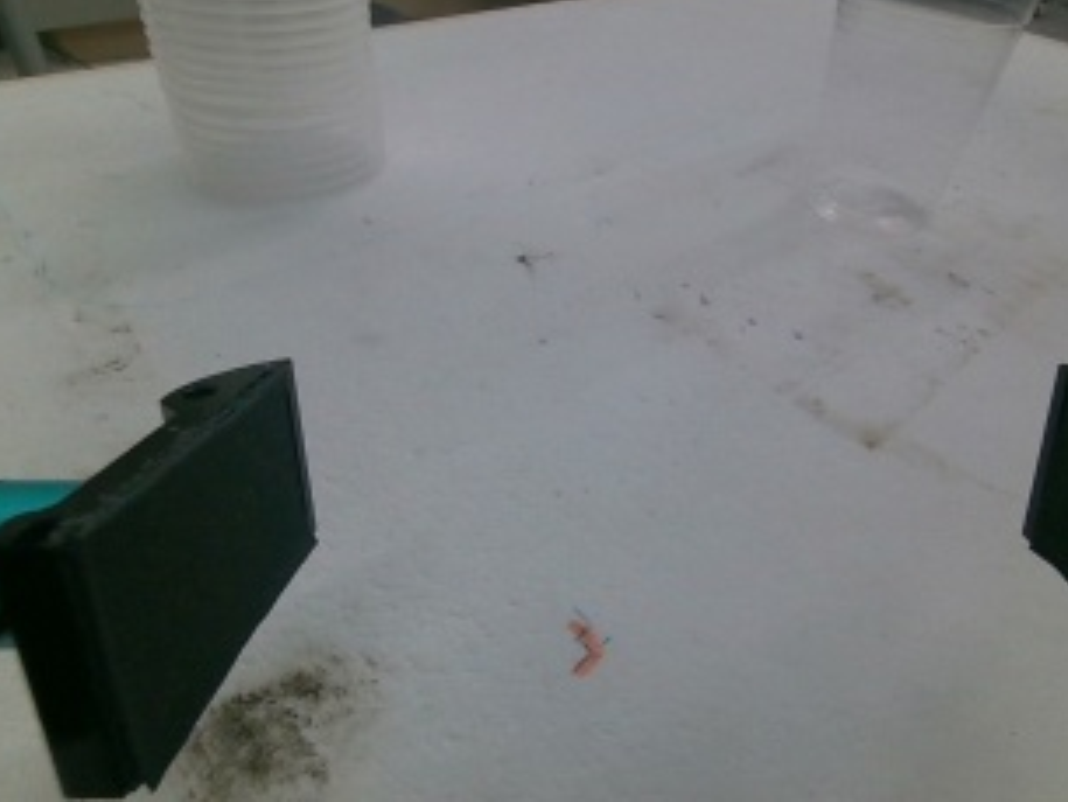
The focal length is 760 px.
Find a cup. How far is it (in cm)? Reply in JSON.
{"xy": [929, 15], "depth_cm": 23.5}
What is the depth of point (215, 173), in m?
0.26
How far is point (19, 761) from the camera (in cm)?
11.5
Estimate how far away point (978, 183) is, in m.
0.33
